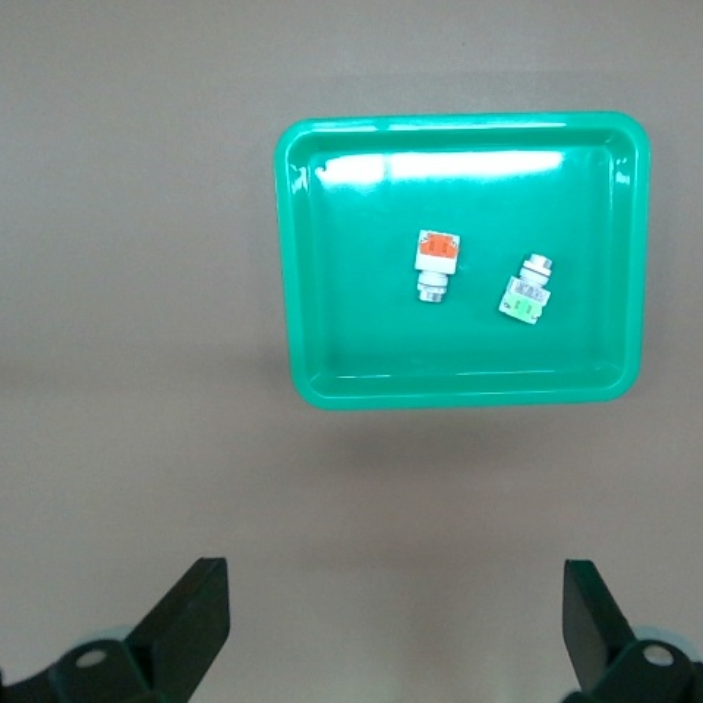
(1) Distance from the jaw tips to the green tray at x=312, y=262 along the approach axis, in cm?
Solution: 38.4 cm.
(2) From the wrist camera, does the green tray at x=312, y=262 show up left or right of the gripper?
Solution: Left.
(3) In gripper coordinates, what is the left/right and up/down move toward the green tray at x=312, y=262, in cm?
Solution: Left 10.5 cm / up 11.9 cm.
